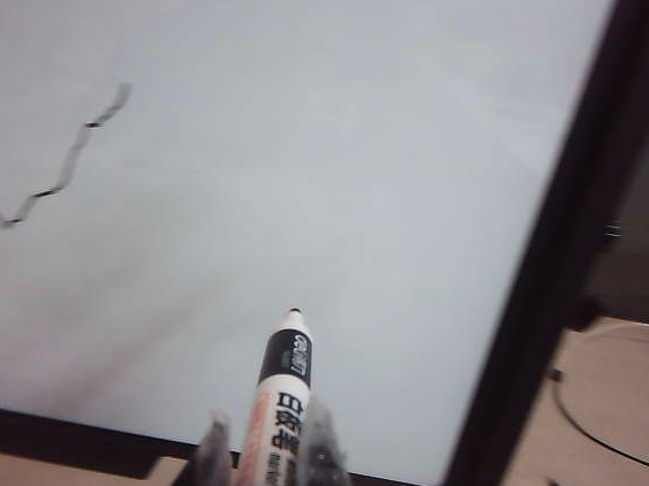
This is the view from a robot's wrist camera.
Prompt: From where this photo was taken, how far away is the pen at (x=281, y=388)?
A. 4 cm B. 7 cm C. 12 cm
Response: C

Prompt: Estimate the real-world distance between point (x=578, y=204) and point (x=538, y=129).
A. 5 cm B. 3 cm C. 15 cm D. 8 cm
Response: A

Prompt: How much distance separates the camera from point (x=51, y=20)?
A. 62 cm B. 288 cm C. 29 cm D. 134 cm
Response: C

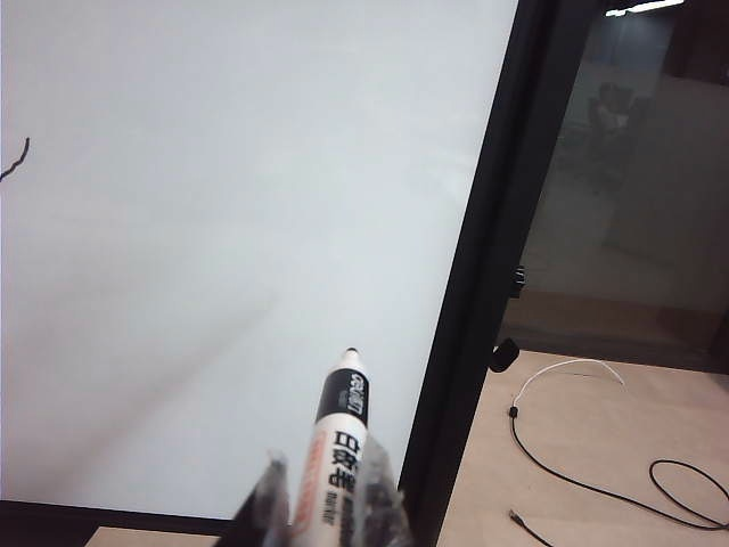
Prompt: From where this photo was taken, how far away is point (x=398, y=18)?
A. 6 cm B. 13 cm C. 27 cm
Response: C

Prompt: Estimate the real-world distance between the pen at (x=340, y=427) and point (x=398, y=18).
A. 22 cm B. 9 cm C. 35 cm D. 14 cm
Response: A

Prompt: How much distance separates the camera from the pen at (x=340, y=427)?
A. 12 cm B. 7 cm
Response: A

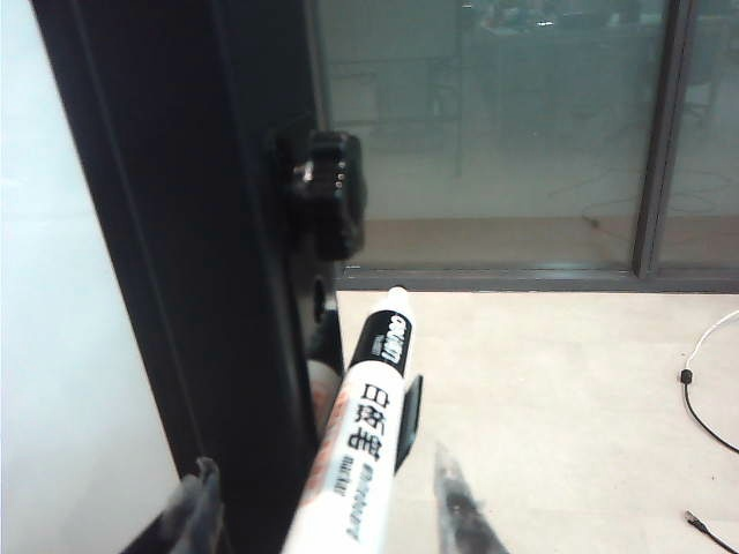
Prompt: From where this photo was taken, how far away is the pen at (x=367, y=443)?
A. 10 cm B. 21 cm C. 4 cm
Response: A

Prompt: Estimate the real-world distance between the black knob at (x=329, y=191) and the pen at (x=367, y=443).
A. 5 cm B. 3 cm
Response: A

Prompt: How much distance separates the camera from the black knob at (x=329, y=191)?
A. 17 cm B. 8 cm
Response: B

